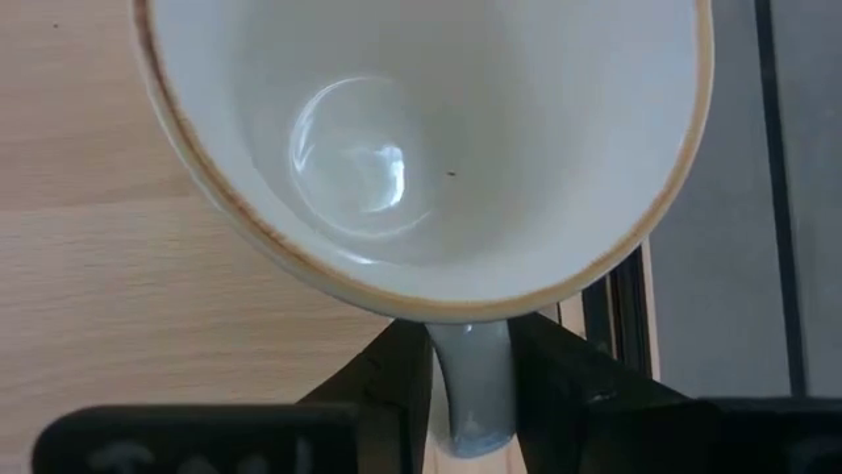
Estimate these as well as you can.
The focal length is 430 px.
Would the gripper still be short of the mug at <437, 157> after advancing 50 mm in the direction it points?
no
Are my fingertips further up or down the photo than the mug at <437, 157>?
The fingertips are further down in the photo.
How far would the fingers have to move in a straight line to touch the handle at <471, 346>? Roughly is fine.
About 1 in from the handle at <471, 346>.
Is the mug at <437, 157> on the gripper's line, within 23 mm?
no
